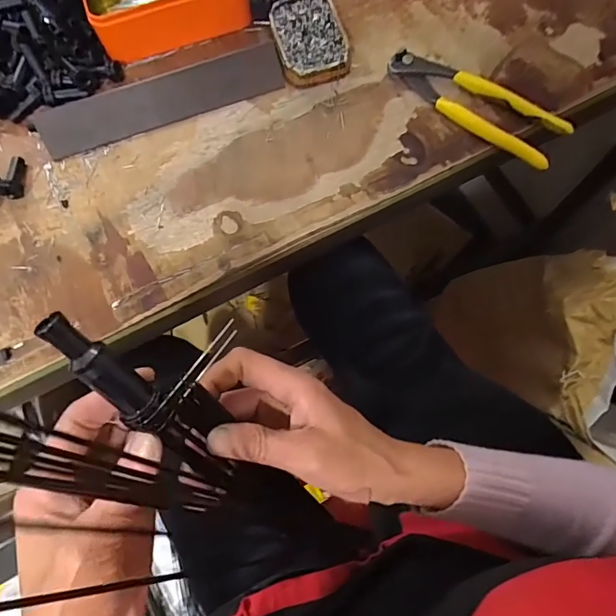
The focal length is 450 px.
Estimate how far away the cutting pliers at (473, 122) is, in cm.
39.4
